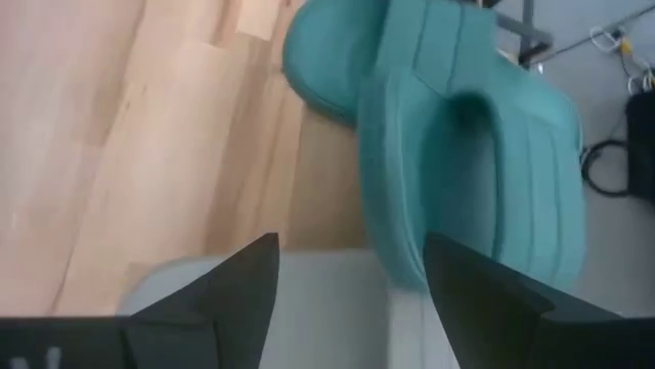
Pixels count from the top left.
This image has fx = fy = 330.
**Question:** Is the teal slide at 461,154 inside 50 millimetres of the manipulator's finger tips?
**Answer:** no

